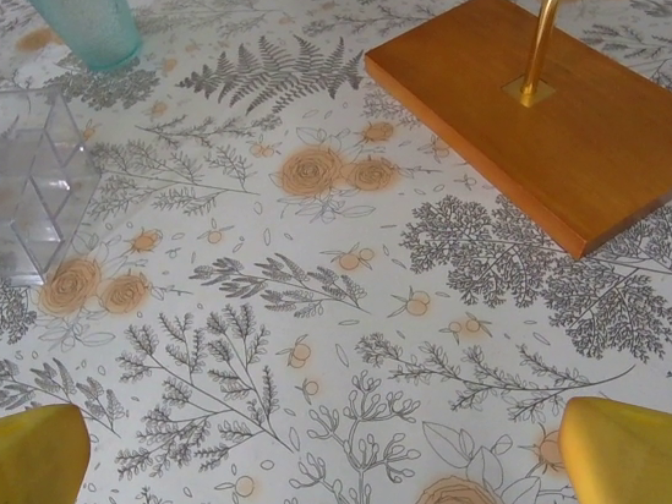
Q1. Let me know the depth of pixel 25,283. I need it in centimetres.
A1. 30.5 centimetres.

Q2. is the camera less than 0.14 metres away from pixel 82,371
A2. No.

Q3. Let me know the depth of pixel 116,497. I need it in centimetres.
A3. 22.8 centimetres.

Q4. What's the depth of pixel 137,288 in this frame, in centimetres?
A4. 29.2 centimetres.

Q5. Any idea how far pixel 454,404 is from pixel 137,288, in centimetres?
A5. 19.6 centimetres.

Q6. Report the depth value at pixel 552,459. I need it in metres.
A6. 0.214 metres.

